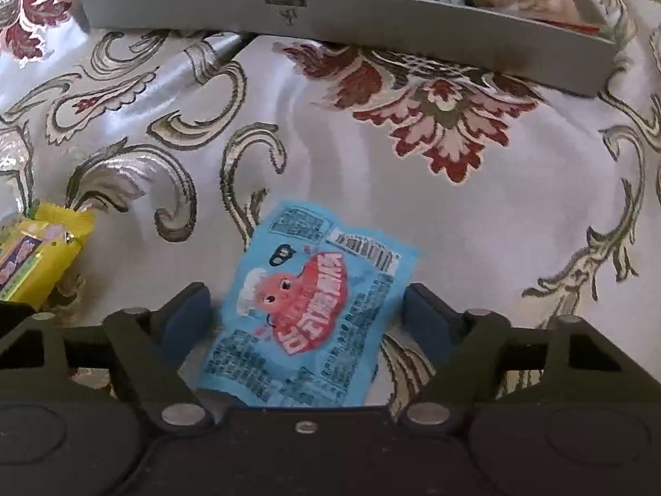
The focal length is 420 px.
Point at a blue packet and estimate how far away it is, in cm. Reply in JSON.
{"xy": [309, 306], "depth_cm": 14.2}
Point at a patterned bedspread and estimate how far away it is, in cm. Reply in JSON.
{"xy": [539, 203], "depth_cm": 15.7}
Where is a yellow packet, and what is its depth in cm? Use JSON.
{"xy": [21, 268], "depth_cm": 13.1}
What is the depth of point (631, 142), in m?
0.16
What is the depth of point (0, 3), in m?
0.24
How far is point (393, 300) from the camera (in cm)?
14.9
